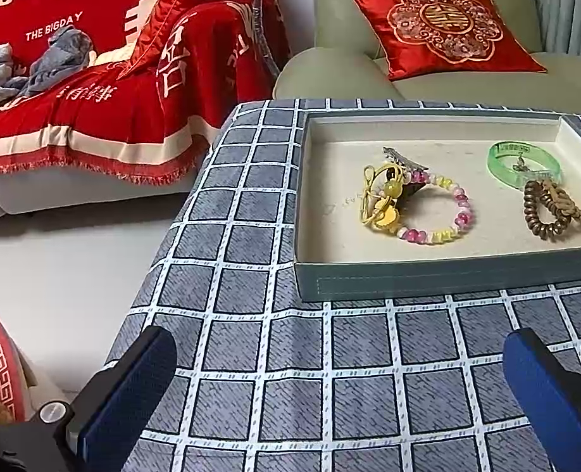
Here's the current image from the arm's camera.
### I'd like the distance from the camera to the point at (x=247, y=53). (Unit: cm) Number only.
81.0

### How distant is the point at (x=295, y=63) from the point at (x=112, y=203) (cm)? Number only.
92.1

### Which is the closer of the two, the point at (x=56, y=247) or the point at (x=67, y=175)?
point at (x=67, y=175)

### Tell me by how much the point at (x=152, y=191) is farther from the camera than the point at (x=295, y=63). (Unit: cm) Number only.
31.5

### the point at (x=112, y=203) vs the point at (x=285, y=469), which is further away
point at (x=112, y=203)

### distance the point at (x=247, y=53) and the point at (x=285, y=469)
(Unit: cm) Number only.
83.2

